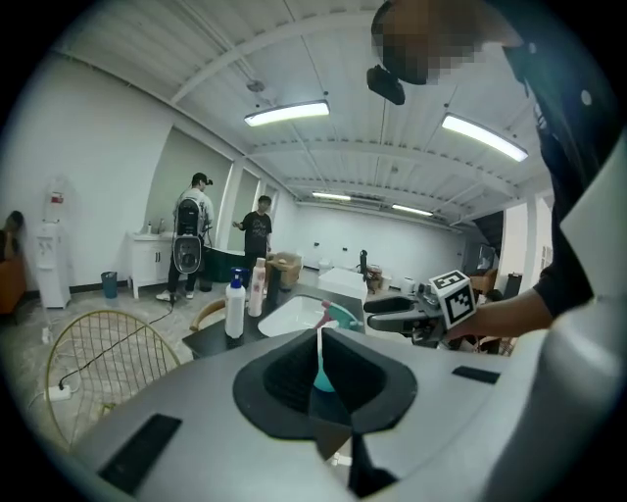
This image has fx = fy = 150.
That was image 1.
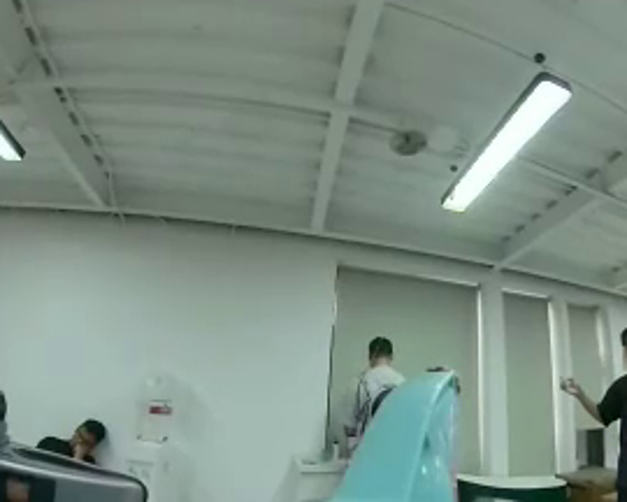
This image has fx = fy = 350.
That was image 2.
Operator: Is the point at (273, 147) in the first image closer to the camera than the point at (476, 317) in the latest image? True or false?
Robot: true
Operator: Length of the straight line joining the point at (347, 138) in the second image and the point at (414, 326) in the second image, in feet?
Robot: approx. 5.7 ft
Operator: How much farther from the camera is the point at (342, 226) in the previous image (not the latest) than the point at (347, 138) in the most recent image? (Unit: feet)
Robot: 7.6 ft
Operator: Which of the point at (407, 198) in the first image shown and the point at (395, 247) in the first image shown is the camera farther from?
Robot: the point at (395, 247) in the first image shown
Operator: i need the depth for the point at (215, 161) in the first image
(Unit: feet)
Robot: approx. 7.4 ft
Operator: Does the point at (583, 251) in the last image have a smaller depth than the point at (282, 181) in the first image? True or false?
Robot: true
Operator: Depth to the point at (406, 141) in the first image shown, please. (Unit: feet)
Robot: approx. 5.4 ft
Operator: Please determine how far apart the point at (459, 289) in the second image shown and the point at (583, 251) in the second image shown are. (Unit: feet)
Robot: approx. 4.6 ft
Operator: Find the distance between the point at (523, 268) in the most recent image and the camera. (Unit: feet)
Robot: approx. 10.1 ft
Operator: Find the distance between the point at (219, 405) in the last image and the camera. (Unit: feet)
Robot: approx. 8.4 ft
